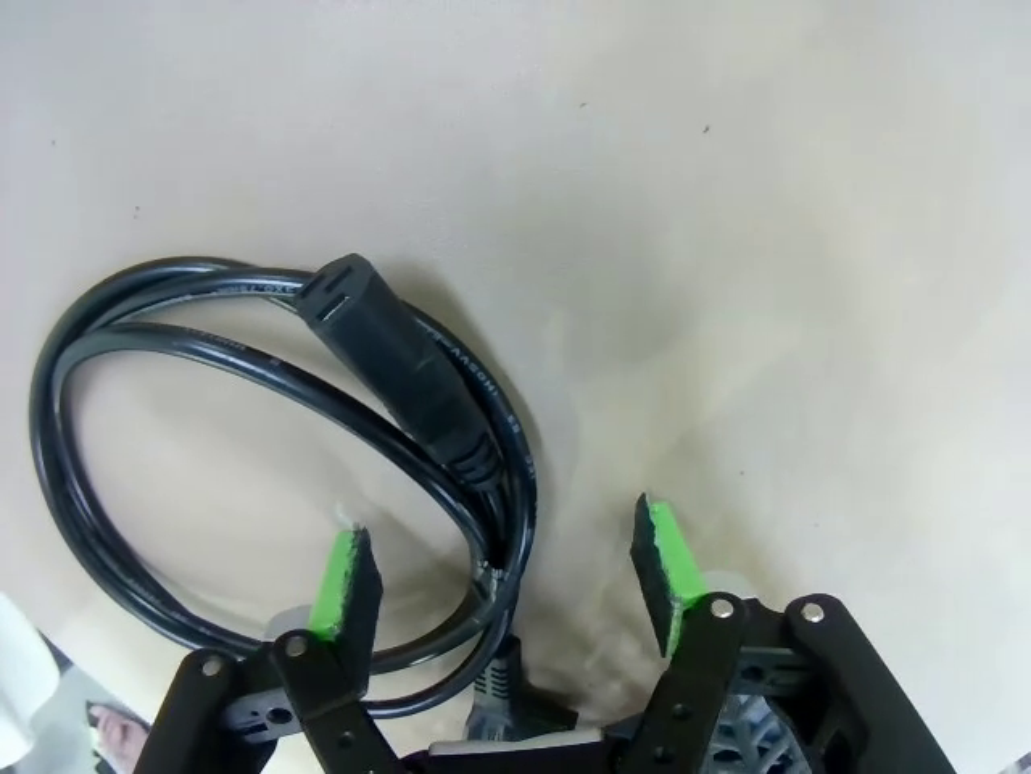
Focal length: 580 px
gripper opening for the chunky black plug @ (348, 305): 1.4 cm.
depth to the chunky black plug @ (348, 305): 9.6 cm.
